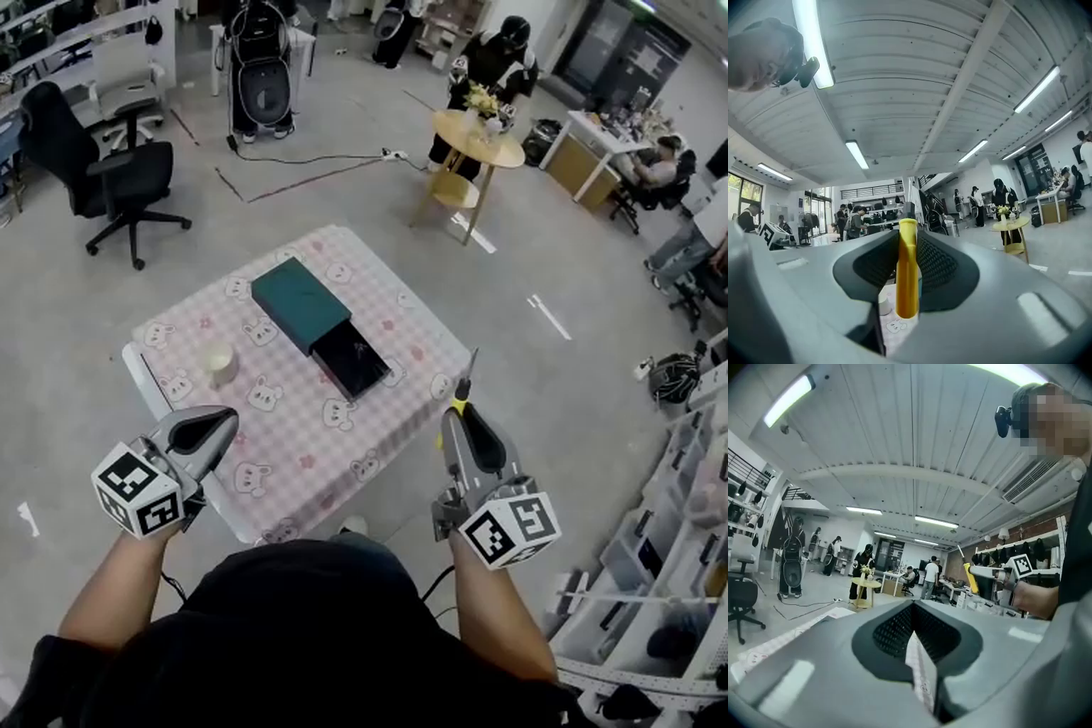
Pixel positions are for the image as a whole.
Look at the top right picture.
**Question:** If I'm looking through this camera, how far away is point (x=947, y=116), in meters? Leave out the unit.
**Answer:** 1.66

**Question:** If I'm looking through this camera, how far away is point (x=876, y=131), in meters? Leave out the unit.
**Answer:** 1.96

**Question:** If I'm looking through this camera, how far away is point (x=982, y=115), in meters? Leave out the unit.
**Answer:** 1.85

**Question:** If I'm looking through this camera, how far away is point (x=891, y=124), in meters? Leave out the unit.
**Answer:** 1.88

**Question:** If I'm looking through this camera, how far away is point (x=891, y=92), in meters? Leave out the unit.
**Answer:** 1.24

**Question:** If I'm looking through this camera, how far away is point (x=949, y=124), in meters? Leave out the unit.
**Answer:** 2.10

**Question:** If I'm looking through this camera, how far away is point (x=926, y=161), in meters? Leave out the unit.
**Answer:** 3.80

